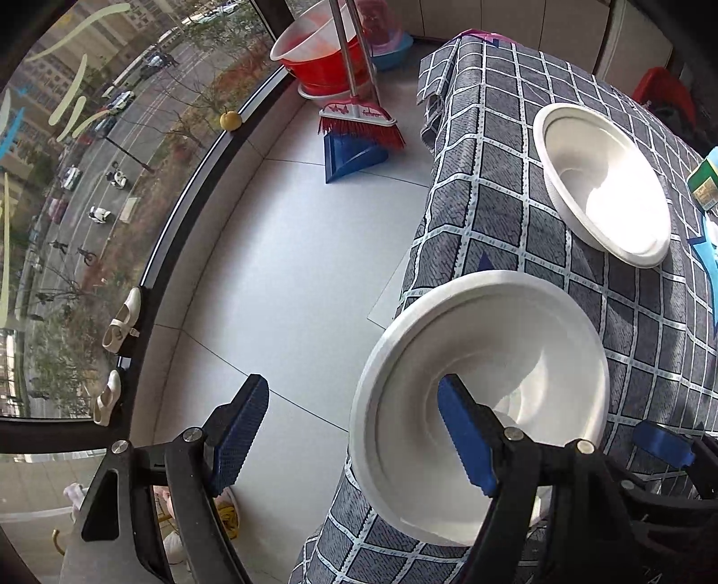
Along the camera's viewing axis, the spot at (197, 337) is 834 millimeters out.
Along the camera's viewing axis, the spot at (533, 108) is 151 millimeters out.
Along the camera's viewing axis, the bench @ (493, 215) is 144 millimeters out.
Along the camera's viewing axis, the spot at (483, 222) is 144 millimeters out.
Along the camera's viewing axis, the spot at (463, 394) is 93 millimeters out.
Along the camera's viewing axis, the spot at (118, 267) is 771 millimeters out.
